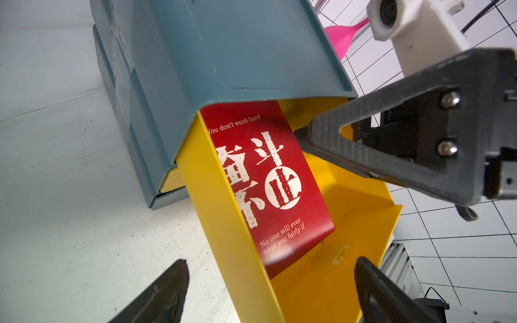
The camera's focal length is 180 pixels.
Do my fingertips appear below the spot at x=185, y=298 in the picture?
no
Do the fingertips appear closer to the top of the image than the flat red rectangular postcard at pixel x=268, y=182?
no
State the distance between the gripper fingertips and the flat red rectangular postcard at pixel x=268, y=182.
2.3in
